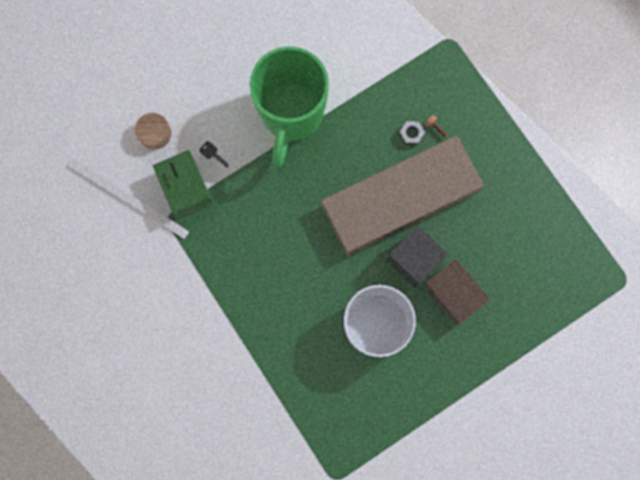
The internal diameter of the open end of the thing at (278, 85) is 0.081 metres.
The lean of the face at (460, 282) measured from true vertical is 90°.
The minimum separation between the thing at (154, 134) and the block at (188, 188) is 0.025 metres.
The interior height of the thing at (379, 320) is 0.055 metres.
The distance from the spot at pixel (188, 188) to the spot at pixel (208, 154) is 0.060 metres.
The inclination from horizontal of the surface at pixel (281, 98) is 0°.
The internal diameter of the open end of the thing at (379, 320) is 0.075 metres.
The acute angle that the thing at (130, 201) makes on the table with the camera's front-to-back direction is 56°.
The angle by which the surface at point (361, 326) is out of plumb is 90°.
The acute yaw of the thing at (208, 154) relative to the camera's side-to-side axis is 41°.
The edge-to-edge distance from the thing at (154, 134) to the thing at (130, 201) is 0.059 metres.
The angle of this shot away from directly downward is 11°.
